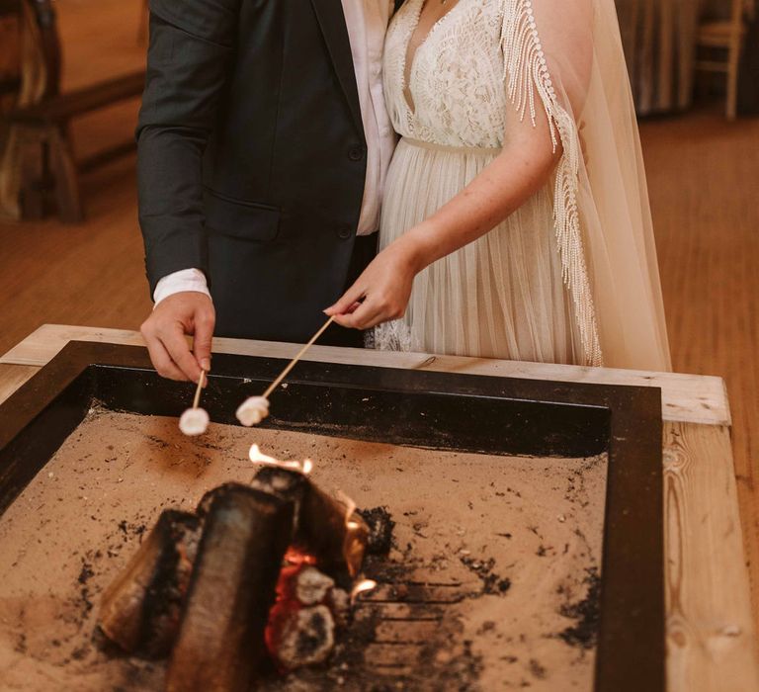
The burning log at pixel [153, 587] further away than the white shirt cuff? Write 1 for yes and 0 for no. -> 0
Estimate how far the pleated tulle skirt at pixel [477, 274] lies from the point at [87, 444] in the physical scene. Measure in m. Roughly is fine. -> 0.7
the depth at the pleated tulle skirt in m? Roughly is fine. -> 2.5
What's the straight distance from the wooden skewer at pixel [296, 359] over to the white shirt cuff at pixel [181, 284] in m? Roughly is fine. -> 0.2
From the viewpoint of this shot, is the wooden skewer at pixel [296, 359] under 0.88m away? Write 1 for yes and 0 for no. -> 0
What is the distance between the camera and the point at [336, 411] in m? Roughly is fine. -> 2.2
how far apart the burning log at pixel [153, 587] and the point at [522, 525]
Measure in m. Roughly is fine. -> 0.5
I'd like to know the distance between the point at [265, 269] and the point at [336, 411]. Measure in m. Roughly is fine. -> 0.4
